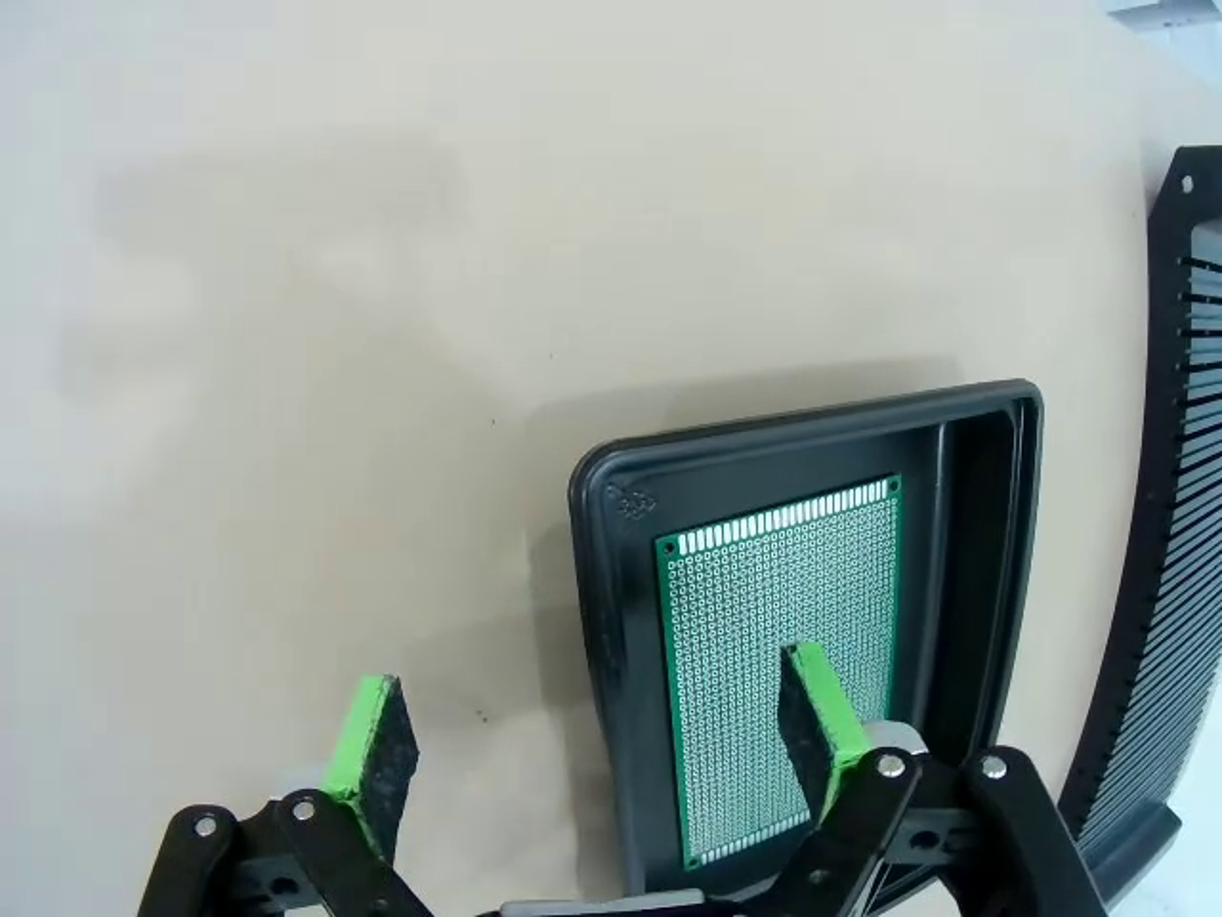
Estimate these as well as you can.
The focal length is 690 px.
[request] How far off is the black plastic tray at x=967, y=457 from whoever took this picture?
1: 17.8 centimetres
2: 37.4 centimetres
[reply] 1: 17.8 centimetres
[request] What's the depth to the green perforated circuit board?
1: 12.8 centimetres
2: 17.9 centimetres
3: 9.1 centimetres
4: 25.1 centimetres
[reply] 2: 17.9 centimetres
